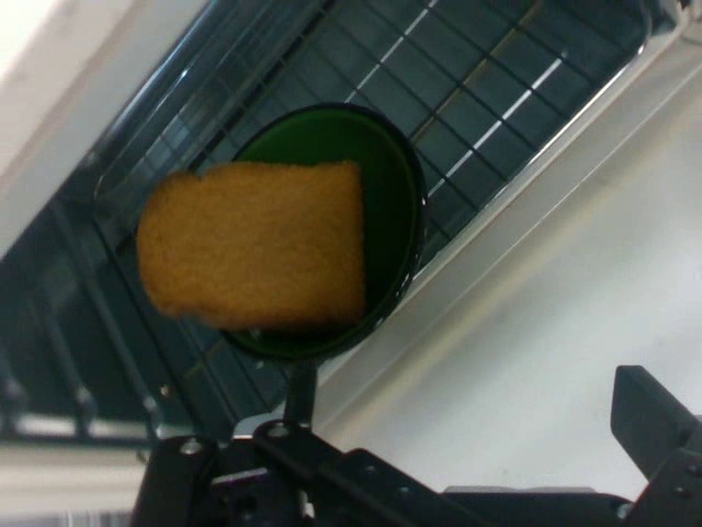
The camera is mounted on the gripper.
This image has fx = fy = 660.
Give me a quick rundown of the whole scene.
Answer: A slice of bread sits on a round green dish over a dark wire rack with a tray or surface beneath it. A pale surface runs along the right side, and black gripper parts show at the bottom edge, near the dish.
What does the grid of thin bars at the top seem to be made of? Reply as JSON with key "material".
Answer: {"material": "metal"}
Find the distance between the green dish at (385, 186) and the camera.
Answer: 39.1 centimeters
what's the real distance the green dish at (385, 186) to pixel (490, 88)
Answer: 11.1 centimeters
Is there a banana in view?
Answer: No, no banana.
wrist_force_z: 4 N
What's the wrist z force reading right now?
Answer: 4 N
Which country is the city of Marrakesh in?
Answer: Marrakesh is in Morocco.
i need the depth for pixel (490, 88)
Answer: 43.8 centimeters
